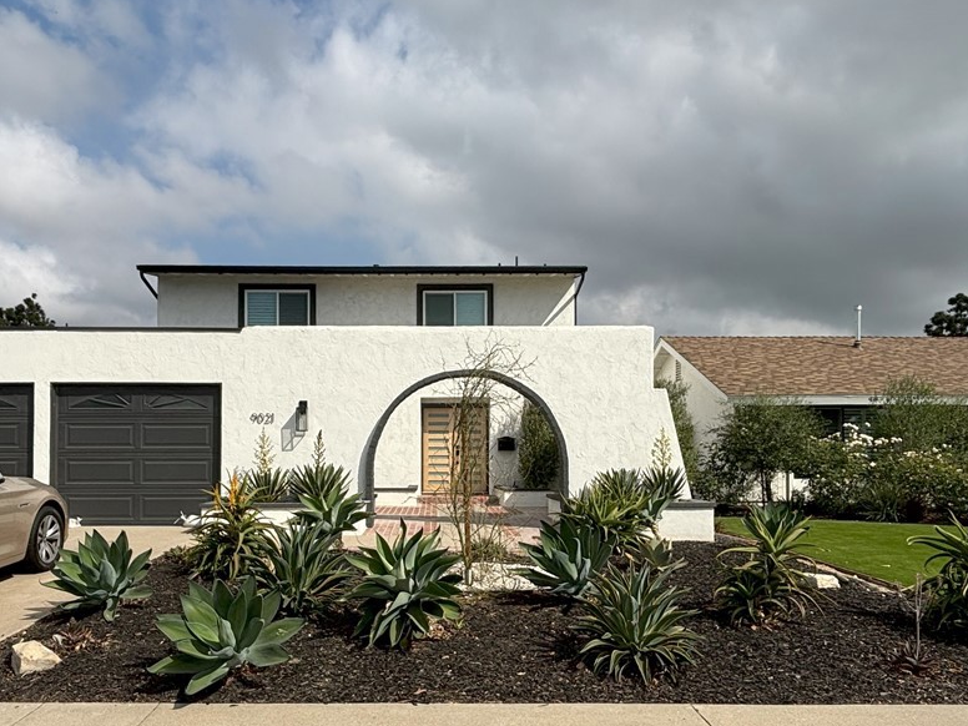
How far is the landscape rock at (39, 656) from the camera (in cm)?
524.2
